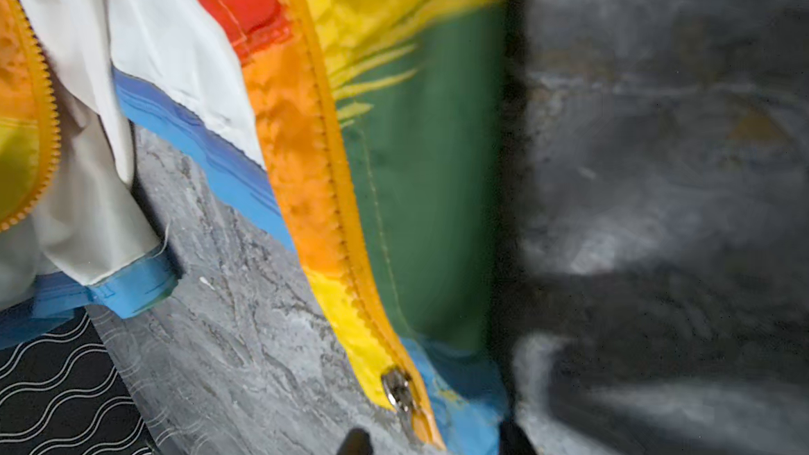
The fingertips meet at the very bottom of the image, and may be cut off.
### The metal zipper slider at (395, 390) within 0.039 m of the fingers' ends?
yes

